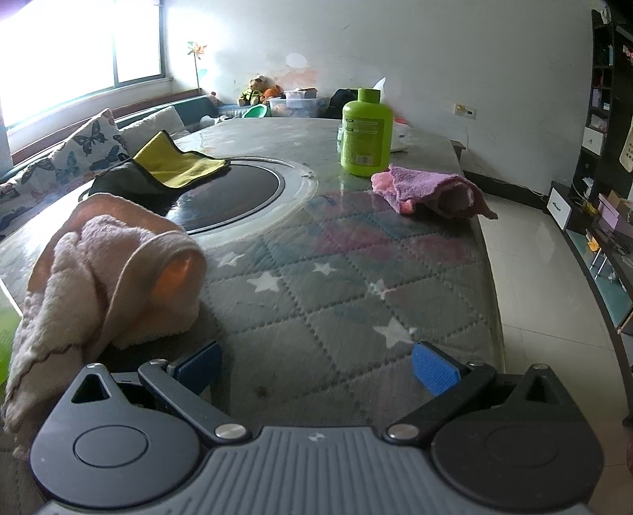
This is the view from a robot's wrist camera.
Let me know the depth of the surface at [119, 419].
Answer:
0.05 meters
depth of the surface at [207, 255]
Answer:
0.23 meters
From this vantage point, how far off is the surface at [530, 213]?
Answer:
1.91 meters
Find the distance between the surface at [116, 117] and the camera.
Answer:
1.87 meters
the surface at [155, 304] or the surface at [455, 96] nearer to camera
Answer:
the surface at [155, 304]
